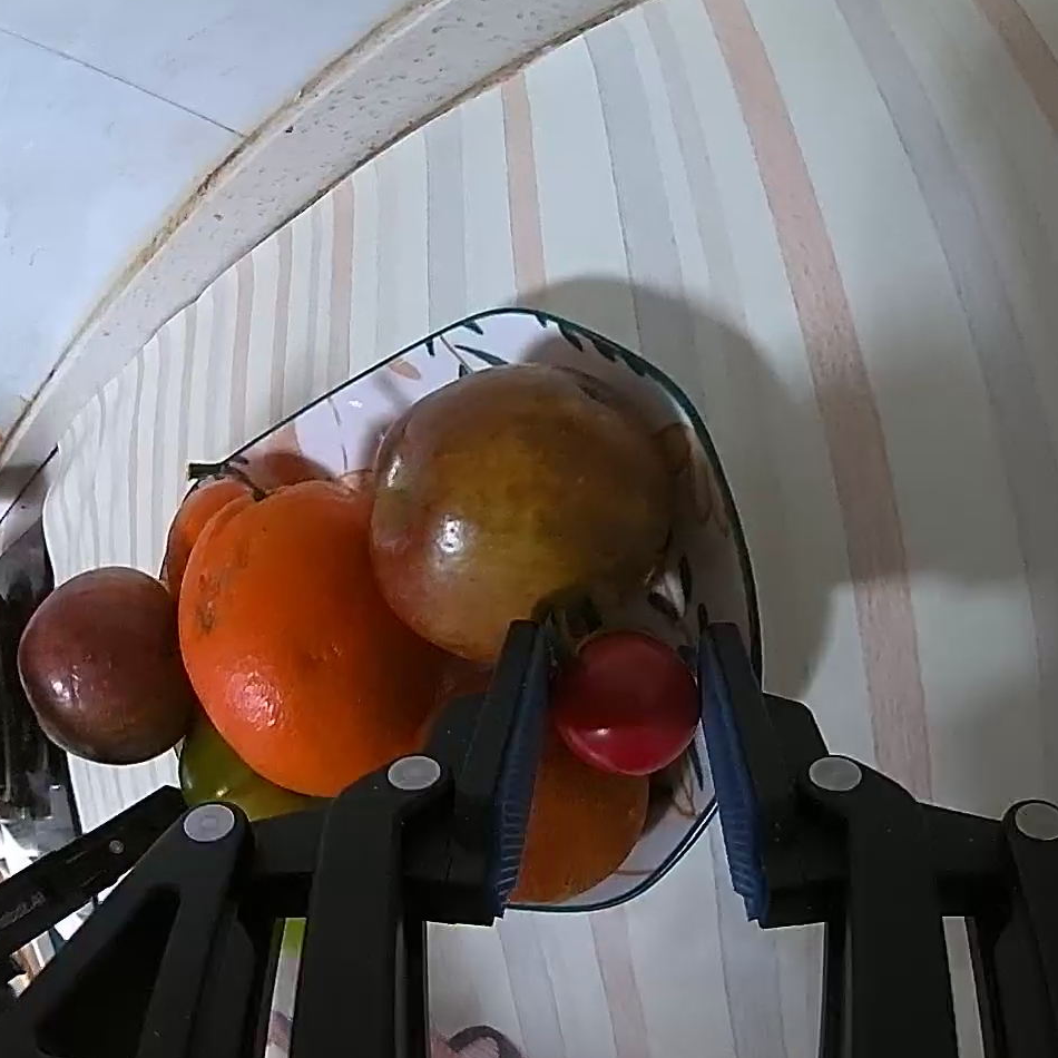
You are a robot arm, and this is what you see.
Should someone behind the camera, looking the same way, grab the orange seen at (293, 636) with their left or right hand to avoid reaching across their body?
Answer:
Left
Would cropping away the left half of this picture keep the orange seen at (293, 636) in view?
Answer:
No
